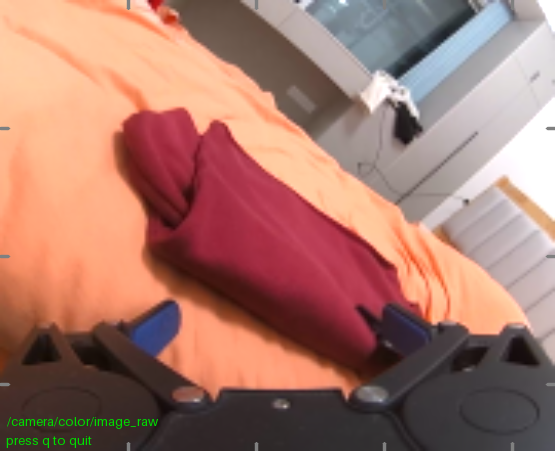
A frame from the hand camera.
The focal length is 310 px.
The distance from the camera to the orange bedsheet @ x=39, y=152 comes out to 12.2 cm.
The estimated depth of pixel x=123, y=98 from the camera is 25.0 cm.
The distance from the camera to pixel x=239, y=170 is 31.0 cm.
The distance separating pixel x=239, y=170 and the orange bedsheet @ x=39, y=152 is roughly 20.7 cm.
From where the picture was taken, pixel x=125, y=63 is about 32.5 cm away.
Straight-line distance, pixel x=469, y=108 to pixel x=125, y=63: 223.0 cm.
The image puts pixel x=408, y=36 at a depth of 230.9 cm.
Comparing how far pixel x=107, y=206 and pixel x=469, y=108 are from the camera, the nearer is pixel x=107, y=206.
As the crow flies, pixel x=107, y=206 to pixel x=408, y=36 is 306.9 cm.
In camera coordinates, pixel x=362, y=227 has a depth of 62.3 cm.
